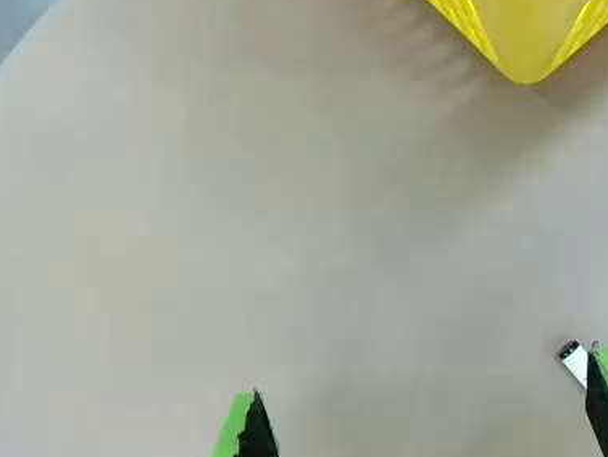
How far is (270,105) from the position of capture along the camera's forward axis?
0.274 meters

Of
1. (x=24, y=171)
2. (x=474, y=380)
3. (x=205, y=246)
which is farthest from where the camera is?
(x=24, y=171)

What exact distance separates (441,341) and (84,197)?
20.1 centimetres

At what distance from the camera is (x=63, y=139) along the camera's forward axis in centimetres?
31.5

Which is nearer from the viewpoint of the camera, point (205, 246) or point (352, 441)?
point (352, 441)

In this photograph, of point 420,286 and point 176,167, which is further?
point 176,167

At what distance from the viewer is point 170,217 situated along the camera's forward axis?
287mm

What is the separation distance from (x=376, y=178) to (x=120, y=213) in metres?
0.136

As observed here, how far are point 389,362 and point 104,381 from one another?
0.153 m

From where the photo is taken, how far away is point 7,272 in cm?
32.3

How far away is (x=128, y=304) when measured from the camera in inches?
11.47

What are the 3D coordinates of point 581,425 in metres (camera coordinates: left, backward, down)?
(-0.114, -0.217, 0.085)

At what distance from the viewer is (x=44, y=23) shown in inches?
13.07

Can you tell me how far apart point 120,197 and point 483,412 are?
8.13 inches

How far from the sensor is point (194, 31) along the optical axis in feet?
0.958

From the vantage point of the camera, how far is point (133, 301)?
0.952 feet

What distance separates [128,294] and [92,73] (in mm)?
126

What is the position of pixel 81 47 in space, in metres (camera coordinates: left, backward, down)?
(0.134, -0.318, -0.103)

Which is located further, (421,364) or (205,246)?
(205,246)

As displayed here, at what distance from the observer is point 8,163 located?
12.99 inches

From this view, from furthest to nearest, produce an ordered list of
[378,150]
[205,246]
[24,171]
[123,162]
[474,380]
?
[24,171] → [123,162] → [205,246] → [378,150] → [474,380]

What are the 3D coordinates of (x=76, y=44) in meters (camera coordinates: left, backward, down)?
(0.138, -0.320, -0.106)

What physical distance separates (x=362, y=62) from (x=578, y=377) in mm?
169
